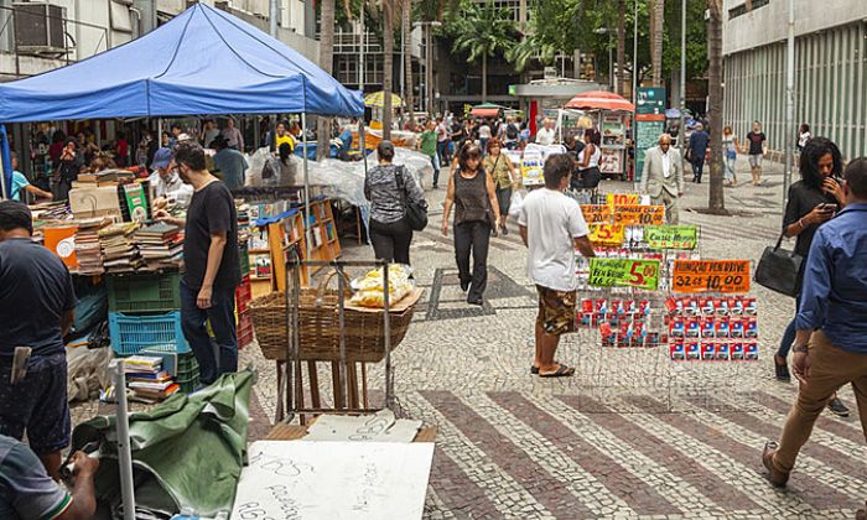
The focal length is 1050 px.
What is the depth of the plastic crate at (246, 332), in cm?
968.0
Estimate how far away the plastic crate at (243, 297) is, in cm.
998.0
